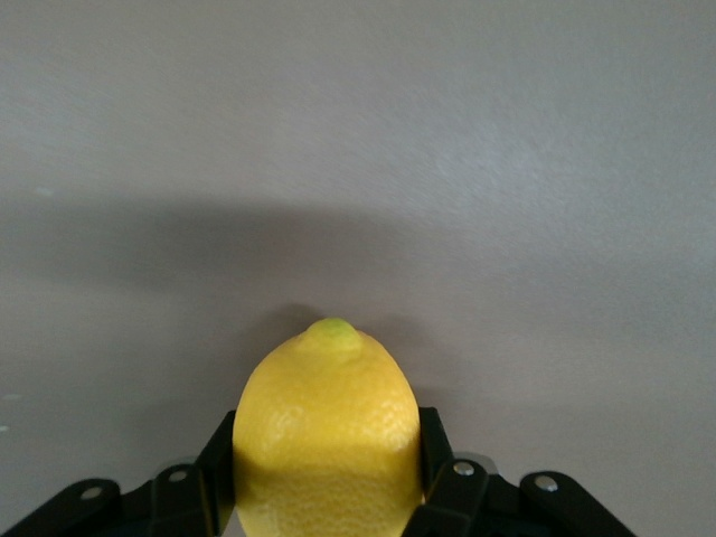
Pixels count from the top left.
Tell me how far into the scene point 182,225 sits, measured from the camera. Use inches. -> approximately 6.3 in
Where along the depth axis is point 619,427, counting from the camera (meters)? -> approximately 0.175 m
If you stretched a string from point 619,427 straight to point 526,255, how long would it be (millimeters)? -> approximately 83 mm
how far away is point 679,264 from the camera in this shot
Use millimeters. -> approximately 165 mm
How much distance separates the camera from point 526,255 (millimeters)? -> approximately 163 mm
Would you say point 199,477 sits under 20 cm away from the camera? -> yes
